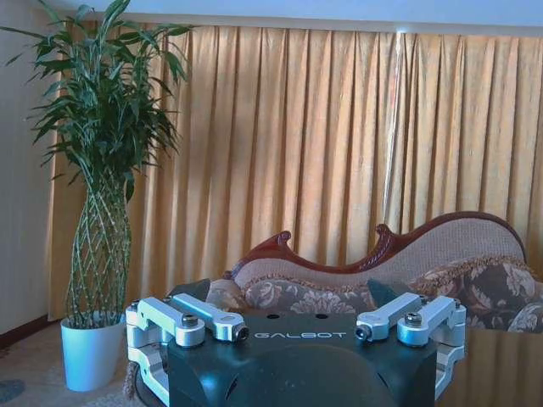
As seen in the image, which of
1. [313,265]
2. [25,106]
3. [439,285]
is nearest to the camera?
[439,285]

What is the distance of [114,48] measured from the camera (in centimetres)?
179.0

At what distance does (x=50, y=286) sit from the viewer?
99.64 inches

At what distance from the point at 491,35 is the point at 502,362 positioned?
2.640 metres

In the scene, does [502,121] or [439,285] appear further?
[502,121]

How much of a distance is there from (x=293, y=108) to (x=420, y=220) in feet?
4.080

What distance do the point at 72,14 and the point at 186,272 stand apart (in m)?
1.995

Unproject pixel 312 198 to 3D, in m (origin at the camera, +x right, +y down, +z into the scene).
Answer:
(0.294, -0.067, 2.456)

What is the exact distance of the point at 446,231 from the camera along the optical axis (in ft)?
6.150

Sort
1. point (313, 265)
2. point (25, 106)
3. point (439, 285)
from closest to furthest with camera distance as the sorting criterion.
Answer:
point (439, 285), point (313, 265), point (25, 106)

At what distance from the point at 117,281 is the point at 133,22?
6.128 ft

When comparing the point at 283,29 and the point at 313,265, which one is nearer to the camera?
the point at 313,265

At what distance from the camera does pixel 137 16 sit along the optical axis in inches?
92.37

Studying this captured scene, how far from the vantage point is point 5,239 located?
2156 millimetres

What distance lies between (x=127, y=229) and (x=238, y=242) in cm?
84.7

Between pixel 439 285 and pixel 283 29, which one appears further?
pixel 283 29

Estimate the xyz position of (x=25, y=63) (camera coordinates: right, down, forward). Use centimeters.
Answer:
(-164.7, -96.6, 220.5)

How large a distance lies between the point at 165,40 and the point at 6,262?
1.900 metres

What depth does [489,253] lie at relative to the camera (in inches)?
70.47

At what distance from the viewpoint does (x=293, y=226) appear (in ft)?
8.135

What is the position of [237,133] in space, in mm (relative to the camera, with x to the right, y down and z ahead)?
(-265, -557, 2498)

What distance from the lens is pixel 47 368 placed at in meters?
1.956

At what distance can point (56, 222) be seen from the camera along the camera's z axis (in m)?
2.526
